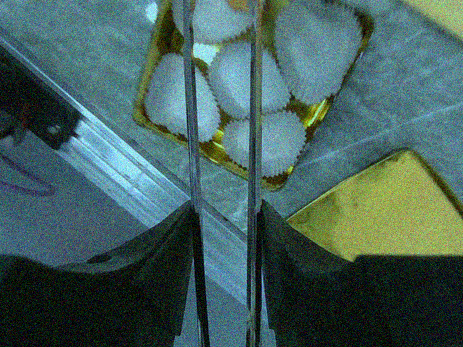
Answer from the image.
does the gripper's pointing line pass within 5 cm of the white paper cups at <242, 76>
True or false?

True.

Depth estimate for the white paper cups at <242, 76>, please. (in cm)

28.0 cm.

